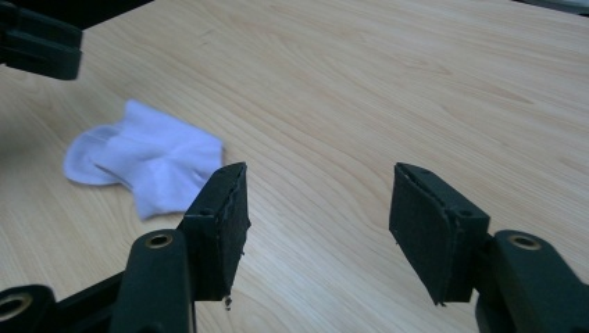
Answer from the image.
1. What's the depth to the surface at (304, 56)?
Roughly 32.4 cm.
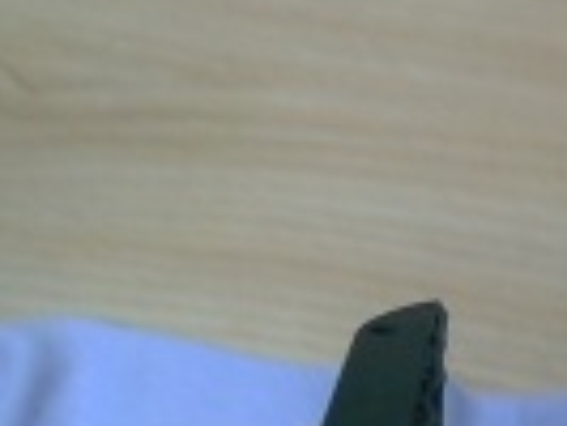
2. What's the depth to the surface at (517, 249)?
Roughly 19.8 cm.
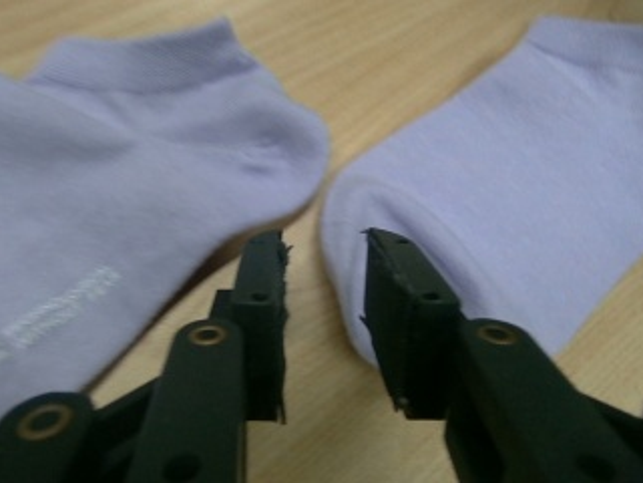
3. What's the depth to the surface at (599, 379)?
Roughly 13.8 cm.
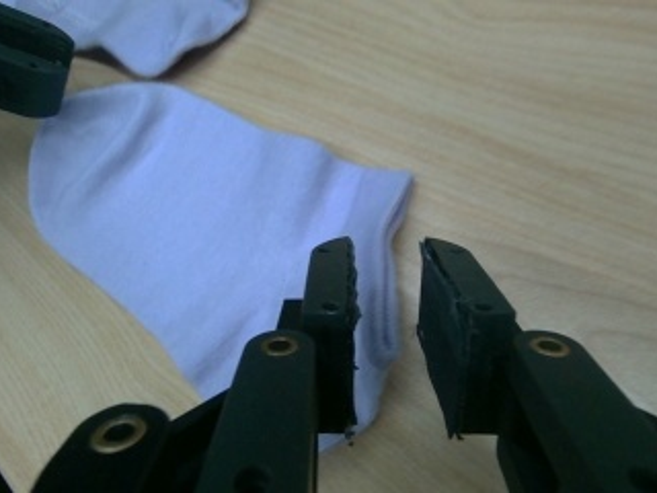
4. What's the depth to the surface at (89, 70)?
Roughly 22.2 cm.
